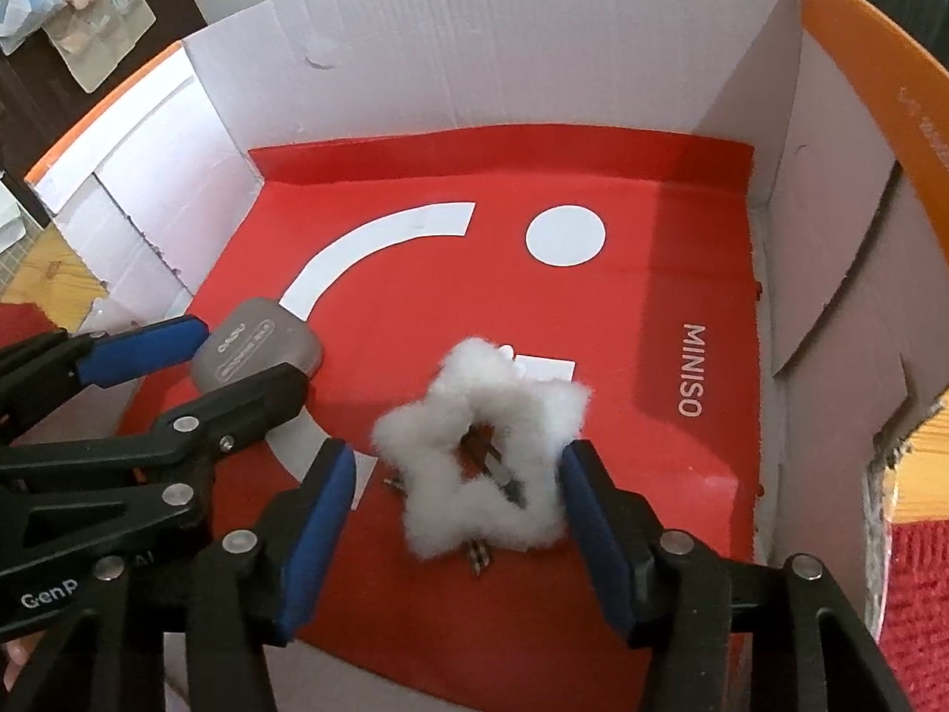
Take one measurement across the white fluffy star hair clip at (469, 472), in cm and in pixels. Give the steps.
Physical span ≈ 6.0 cm
Edge pixels: (456, 549), (493, 345)
Apparent span = √((493 - 456)² + (549 - 345)²) = 207 px
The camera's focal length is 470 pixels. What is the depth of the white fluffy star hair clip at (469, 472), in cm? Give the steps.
Depth = focal length · physical span / apparent span = 470 · 6.0 / 207 = 13.6 cm
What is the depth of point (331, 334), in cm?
18.3
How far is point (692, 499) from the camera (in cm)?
11.4
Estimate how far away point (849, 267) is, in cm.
8.6
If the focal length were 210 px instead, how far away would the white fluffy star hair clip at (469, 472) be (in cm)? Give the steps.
Depth = focal length · physical span / apparent span = 210 · 6.0 / 207 = 6.1 cm
